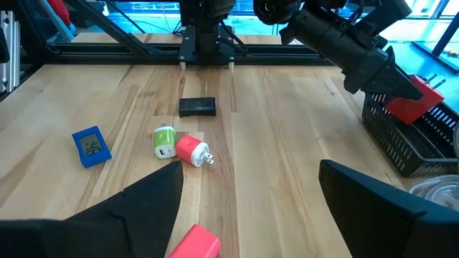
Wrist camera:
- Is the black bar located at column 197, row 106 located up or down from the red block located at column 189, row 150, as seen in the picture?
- up
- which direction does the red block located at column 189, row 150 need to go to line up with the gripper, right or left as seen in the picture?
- right
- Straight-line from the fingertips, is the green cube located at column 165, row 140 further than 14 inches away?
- no
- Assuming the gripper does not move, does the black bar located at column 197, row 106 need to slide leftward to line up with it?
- no
